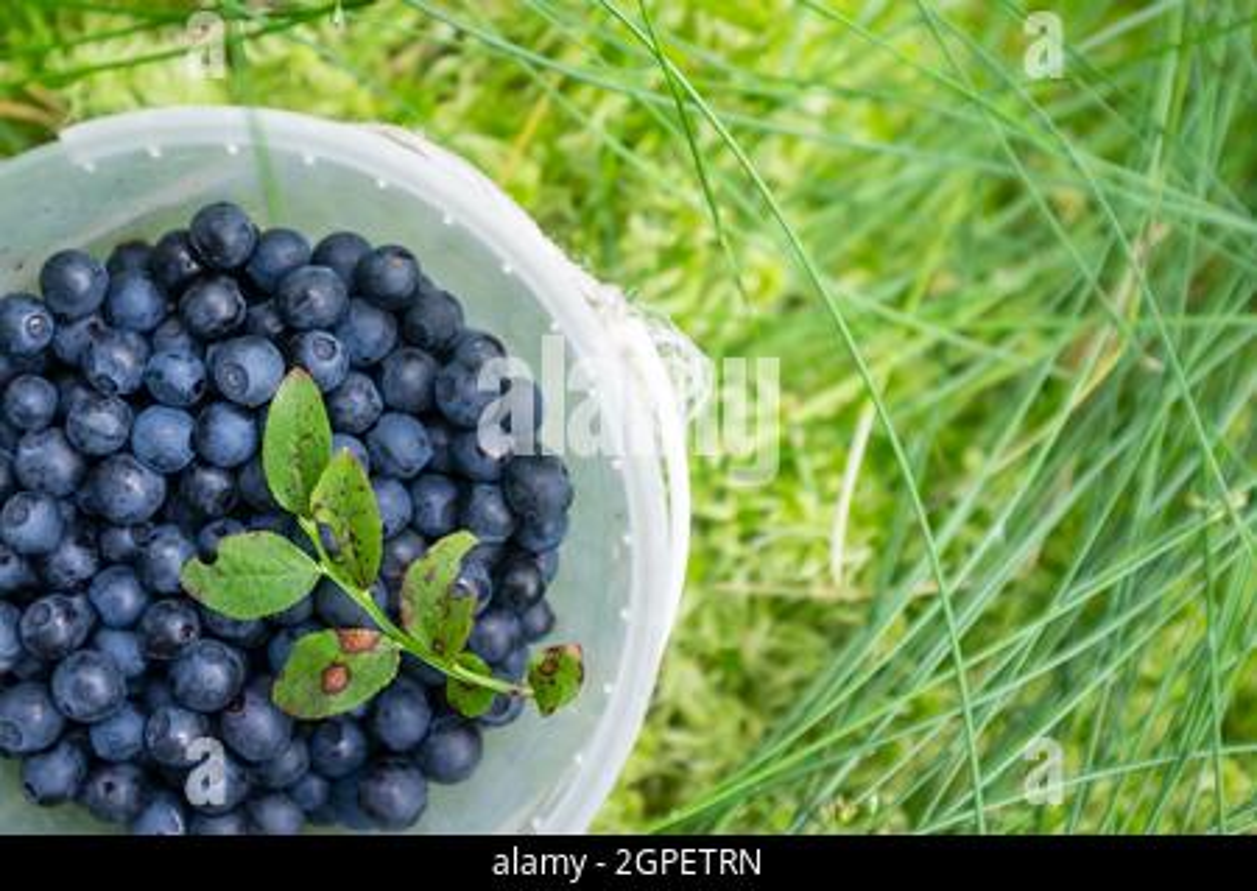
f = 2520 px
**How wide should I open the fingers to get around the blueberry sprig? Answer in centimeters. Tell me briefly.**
Best guess: 3 centimetres.

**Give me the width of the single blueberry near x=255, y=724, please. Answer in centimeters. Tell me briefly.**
About 1 centimetre, judging by the image.

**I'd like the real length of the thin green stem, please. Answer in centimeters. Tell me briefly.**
Roughly 4 centimetres at its longest.

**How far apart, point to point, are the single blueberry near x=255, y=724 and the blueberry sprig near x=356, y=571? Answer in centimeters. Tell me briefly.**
4 centimetres or so.

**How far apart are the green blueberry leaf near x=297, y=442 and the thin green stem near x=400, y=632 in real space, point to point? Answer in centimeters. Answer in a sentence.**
It comes to 3 centimetres.

